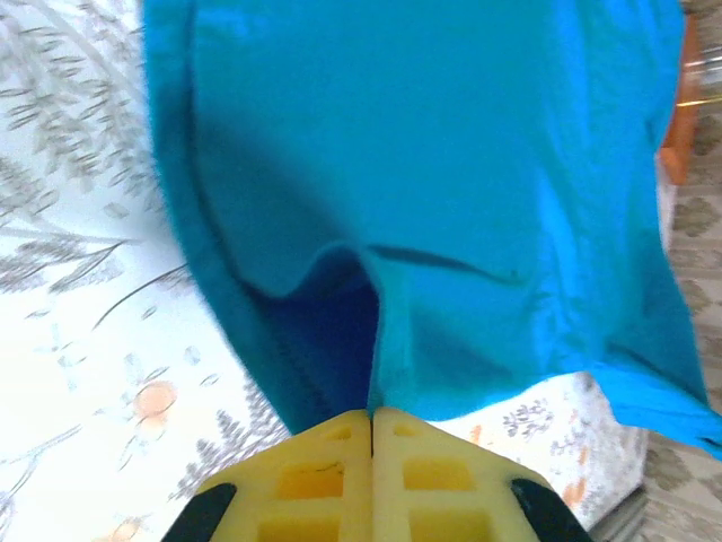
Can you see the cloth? yes
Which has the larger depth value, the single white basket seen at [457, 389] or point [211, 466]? no single white basket in view
